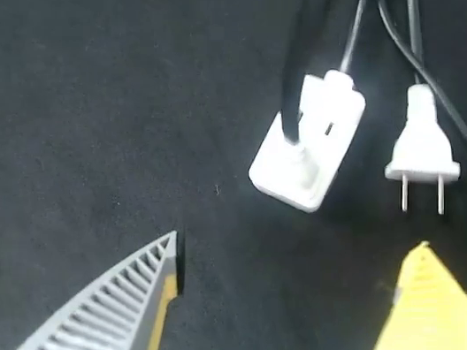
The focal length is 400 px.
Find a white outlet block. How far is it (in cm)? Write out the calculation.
Pixel: (308, 146)
Edge pixels: (279, 199), (341, 71)
Size in pixels = √((341 − 279)² + (199 − 71)²) = 142 px
Actual size ≈ 5.4 cm
Distance from the camera = focal length × actual size / size in pixels = 400 × 5.4 / 142 = 15.2 cm
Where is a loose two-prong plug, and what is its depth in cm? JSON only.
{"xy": [422, 150], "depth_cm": 15.0}
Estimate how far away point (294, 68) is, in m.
0.167
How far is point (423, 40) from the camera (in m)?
0.164
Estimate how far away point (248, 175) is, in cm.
16.9
